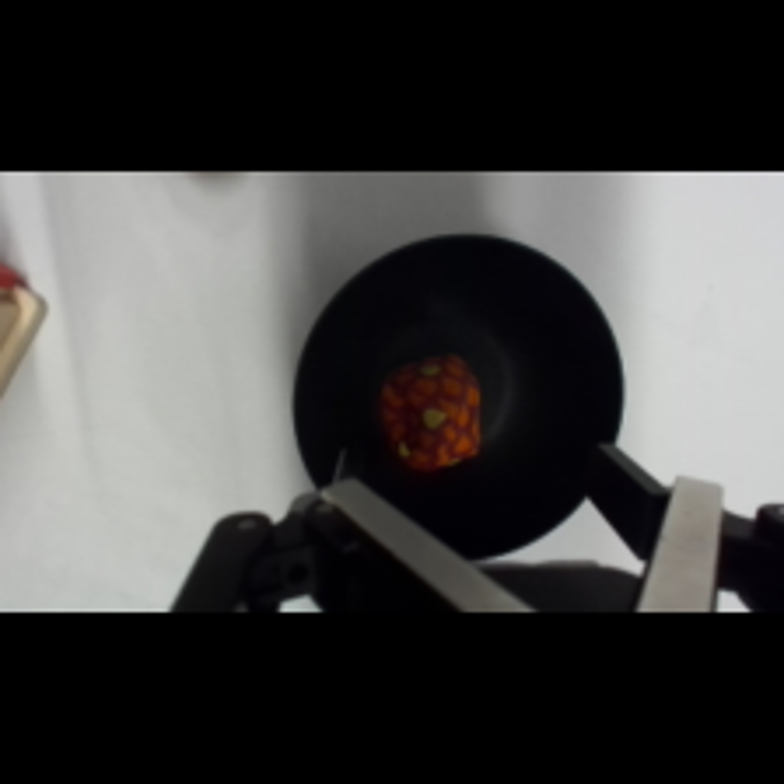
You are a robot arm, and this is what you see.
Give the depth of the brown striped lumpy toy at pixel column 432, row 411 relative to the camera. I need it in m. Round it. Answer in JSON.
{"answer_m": 0.24}
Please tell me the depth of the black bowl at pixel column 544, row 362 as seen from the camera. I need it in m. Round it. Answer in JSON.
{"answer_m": 0.26}
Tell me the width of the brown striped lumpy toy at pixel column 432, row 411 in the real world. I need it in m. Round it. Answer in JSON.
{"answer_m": 0.06}
